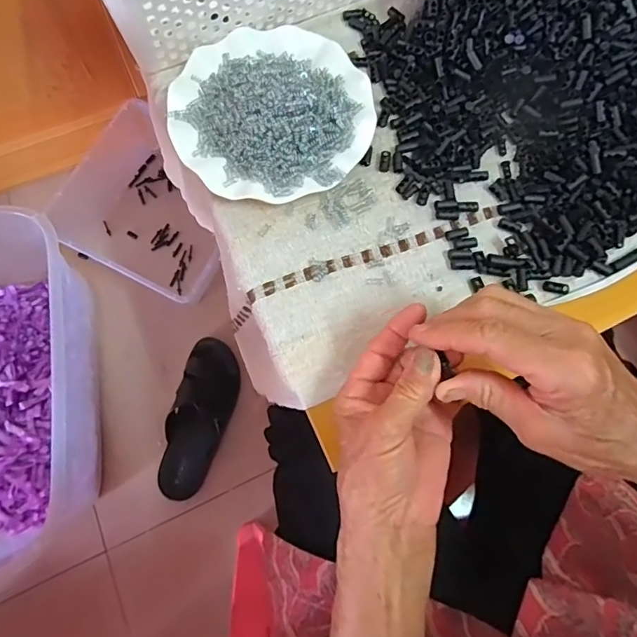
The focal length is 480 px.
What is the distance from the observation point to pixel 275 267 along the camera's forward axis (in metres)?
0.401

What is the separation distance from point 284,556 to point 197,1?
1.615 ft

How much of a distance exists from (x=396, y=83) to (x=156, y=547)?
766 millimetres

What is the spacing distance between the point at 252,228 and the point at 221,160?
0.067m

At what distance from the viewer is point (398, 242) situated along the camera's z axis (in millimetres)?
416

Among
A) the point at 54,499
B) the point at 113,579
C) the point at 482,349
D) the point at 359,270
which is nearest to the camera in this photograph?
the point at 482,349

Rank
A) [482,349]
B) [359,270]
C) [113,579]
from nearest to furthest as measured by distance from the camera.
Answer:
[482,349] → [359,270] → [113,579]

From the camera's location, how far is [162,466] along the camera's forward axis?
0.810 meters

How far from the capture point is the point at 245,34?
428mm

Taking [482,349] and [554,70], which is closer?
[482,349]

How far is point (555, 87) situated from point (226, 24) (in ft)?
1.017

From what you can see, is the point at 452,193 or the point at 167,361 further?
the point at 167,361

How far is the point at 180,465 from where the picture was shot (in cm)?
81.6

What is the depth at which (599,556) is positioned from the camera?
0.452 m

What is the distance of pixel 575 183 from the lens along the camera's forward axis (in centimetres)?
41.8

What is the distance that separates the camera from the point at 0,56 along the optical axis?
618mm

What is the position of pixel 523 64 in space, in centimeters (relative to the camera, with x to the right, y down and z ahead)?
(19.2, -24.0, 43.3)

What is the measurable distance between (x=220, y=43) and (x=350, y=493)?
1.306ft

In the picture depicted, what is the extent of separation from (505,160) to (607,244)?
4.38 inches

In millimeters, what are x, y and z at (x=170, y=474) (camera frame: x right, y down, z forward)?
(-242, 244, 810)

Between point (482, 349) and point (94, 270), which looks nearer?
point (482, 349)

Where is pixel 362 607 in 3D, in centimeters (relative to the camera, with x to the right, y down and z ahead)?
(2.4, 16.8, 32.1)

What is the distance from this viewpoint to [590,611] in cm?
39.1
